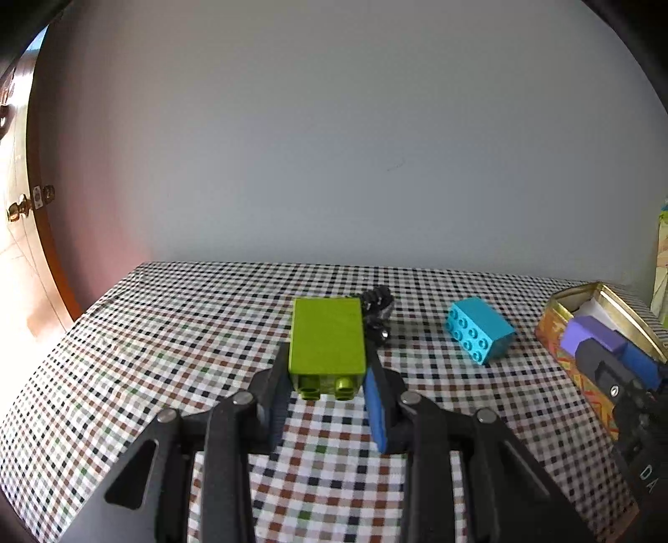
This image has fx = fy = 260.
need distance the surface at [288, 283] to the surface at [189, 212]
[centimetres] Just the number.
22.3
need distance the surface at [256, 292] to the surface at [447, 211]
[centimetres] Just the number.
28.2
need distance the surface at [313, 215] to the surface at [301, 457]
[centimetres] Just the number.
30.4
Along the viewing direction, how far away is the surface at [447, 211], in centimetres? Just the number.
32.9
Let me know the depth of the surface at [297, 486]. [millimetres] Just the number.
117
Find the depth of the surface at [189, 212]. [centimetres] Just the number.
37.6
